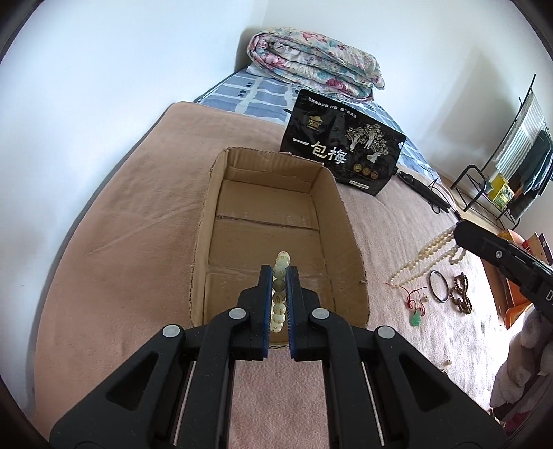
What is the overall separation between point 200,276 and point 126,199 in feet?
0.598

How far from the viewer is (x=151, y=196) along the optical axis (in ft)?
0.912

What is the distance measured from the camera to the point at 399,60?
1071mm

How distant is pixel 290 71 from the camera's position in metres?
0.888

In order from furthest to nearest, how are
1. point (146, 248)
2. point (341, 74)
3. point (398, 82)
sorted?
1. point (398, 82)
2. point (341, 74)
3. point (146, 248)

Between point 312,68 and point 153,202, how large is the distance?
3.364 feet

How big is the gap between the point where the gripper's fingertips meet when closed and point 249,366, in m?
0.133

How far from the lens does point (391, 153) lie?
0.376 metres

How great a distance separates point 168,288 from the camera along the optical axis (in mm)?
208

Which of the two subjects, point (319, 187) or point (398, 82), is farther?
point (398, 82)

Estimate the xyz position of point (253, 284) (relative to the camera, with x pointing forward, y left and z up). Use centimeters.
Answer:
(23.6, 2.8, -7.7)

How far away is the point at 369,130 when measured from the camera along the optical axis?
0.356 meters

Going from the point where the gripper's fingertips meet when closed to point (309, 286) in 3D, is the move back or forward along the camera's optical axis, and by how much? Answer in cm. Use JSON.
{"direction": "forward", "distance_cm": 12.0}

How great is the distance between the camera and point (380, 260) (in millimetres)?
320

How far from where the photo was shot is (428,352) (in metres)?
0.223

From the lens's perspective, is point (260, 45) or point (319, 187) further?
point (260, 45)

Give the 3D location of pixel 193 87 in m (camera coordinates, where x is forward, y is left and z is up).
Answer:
(0.528, 0.257, 0.397)

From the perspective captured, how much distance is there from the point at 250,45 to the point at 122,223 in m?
0.994

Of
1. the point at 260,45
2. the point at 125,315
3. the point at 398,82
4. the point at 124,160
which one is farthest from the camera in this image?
the point at 398,82

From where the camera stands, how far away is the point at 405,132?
1.529 metres

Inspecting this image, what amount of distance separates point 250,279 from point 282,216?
11.3 cm

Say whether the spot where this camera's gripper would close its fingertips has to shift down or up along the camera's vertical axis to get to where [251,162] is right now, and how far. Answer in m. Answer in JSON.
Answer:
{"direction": "up", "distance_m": 0.120}

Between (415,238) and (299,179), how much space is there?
282 millimetres

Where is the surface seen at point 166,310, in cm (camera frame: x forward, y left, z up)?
(19.2, 11.9, -10.0)

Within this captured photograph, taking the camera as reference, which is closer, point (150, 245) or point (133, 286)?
point (133, 286)

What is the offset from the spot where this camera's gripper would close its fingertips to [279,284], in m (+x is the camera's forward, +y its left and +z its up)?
(-0.013, -0.001, -0.003)

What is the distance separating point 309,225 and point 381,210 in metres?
0.197
